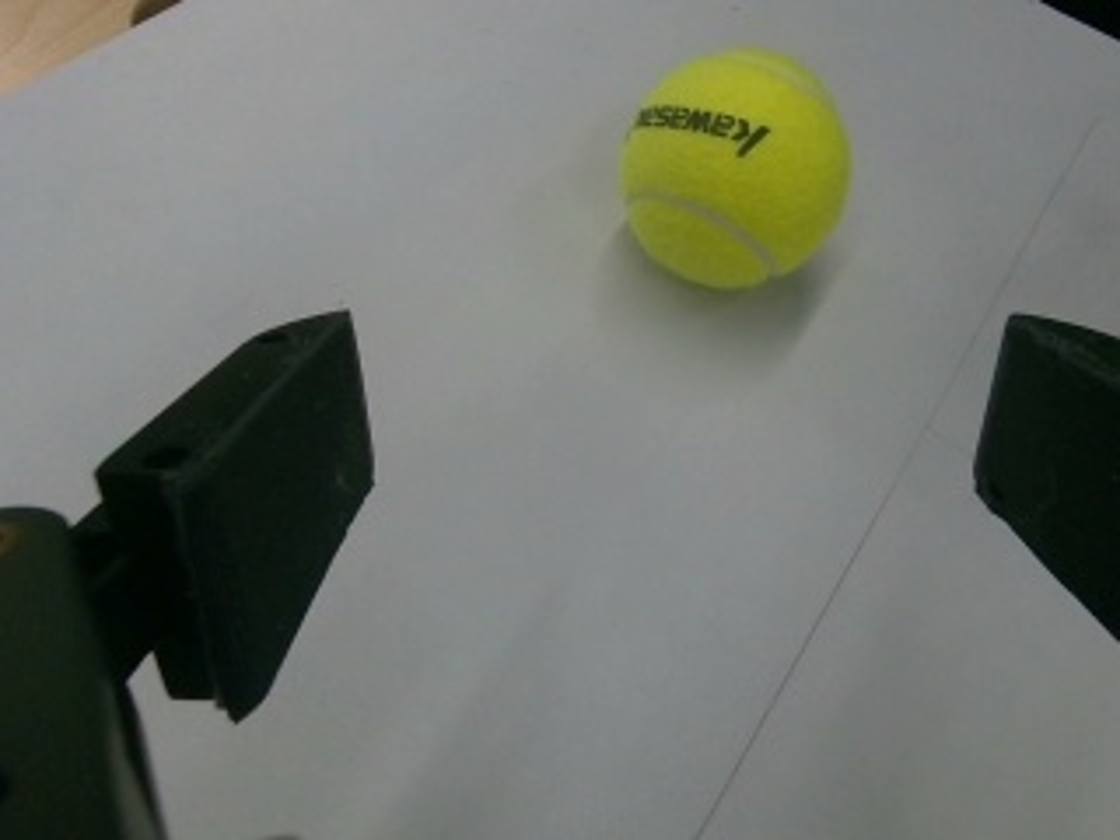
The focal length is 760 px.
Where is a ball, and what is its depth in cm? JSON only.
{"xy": [736, 166], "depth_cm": 19.5}
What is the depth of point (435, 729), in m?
0.172
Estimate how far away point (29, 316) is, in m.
0.209
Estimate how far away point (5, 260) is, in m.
0.216
